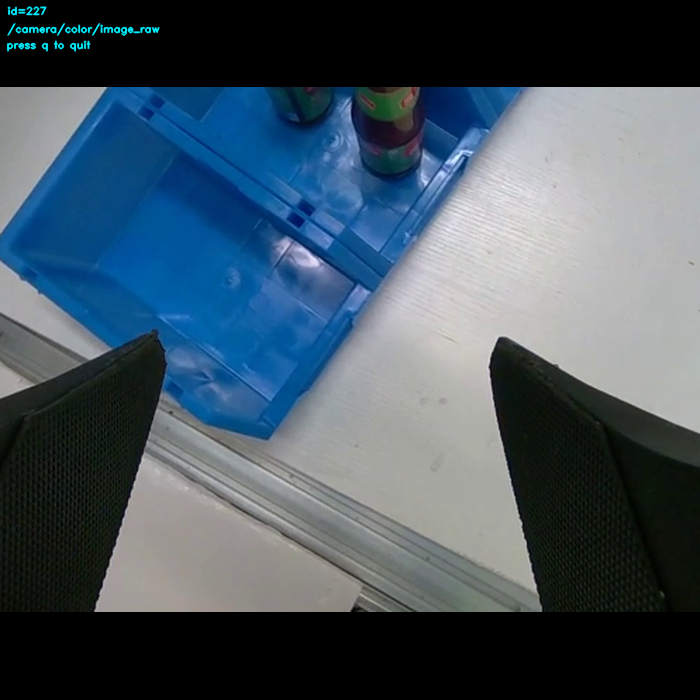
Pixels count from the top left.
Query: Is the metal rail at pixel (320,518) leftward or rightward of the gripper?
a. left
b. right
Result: a. left
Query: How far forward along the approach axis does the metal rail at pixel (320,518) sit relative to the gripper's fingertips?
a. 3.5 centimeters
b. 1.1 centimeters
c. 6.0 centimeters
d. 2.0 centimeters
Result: c. 6.0 centimeters
